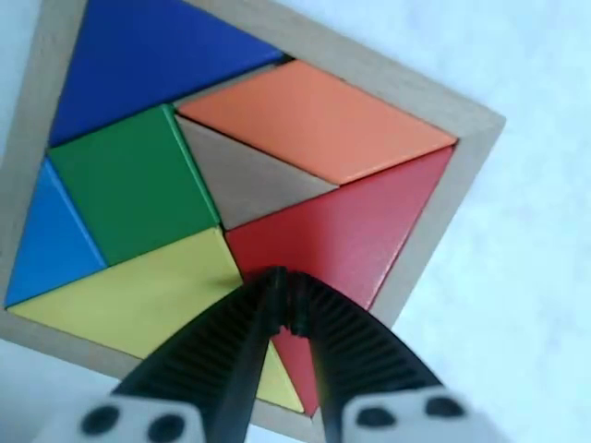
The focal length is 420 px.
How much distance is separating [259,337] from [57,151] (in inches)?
2.91

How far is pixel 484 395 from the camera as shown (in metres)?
0.151

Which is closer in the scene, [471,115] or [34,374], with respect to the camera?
[471,115]

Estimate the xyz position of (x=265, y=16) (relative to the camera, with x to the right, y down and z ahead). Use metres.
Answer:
(-0.010, -0.052, 0.106)

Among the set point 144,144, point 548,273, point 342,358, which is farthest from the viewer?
point 548,273

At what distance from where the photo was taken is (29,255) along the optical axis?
0.400ft

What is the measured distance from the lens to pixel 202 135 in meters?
0.113

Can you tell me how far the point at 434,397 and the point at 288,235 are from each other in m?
0.062

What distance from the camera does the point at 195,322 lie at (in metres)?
0.100

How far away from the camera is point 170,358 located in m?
0.089

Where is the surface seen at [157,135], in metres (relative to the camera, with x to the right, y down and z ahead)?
(-0.039, -0.023, 0.112)

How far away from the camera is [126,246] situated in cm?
12.2

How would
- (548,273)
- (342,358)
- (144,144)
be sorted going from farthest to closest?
1. (548,273)
2. (144,144)
3. (342,358)

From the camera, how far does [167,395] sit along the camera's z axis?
80 mm

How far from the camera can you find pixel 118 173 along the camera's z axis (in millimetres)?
115

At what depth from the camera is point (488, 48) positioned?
11.7 centimetres

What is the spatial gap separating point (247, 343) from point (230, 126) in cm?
5.6

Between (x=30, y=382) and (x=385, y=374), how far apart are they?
12.5 cm

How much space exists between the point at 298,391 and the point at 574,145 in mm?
117

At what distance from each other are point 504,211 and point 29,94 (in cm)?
14.1

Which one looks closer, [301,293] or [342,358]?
[342,358]

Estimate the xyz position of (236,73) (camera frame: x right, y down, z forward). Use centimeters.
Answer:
(-1.7, -3.9, 10.9)

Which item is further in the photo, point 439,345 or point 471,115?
point 439,345
